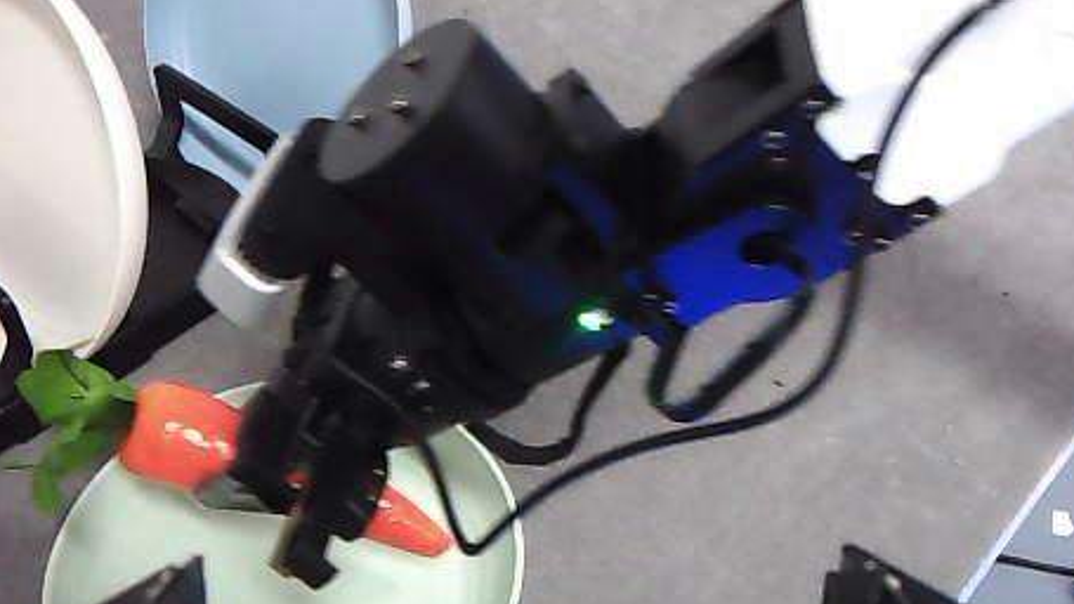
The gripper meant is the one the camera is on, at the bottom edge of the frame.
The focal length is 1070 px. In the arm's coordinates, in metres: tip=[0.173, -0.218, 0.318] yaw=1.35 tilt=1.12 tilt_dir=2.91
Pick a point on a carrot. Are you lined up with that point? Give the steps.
Carrot: at (185, 432)
Where the gripper would land if lowered straight down: below the image
Gap right in the image ≈ -0.142 m
Gap up in the image ≈ 0.231 m
Image right, in the arm's axes = (cos(yaw), sin(yaw)) = (cos(1.35), sin(1.35)) = (0.219, 0.976)
Image up, in the arm's axes = (-sin(yaw), cos(yaw)) = (-0.976, 0.219)
Move = gap right * image right + gap up * image up = -0.142 * (0.219, 0.976) + 0.231 * (-0.976, 0.219) = (-0.257, -0.088) m
New position = tip + move = (0.173, -0.218) + (-0.257, -0.088) = (-0.084, -0.306) m
Length of the move = sqrt((-0.257)^2 + (-0.088)^2) = 0.272 m
Lined up (within 0.02 m)? 0.272 >= 0.02, so no
